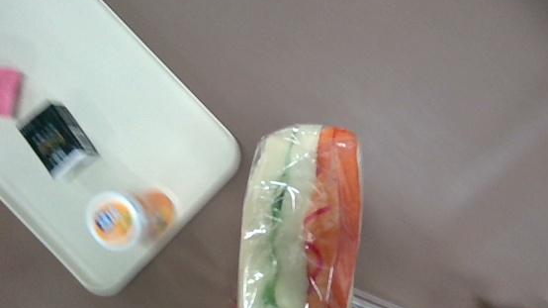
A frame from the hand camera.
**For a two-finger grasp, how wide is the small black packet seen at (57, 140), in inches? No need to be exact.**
around 2 in

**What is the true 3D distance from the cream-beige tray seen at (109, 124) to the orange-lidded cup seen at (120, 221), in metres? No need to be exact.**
around 0.15 m

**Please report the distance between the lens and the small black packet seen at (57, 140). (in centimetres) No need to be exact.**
around 44 cm

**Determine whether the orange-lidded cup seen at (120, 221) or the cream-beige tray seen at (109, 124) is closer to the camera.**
the orange-lidded cup

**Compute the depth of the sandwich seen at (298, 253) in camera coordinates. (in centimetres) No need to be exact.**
around 15 cm

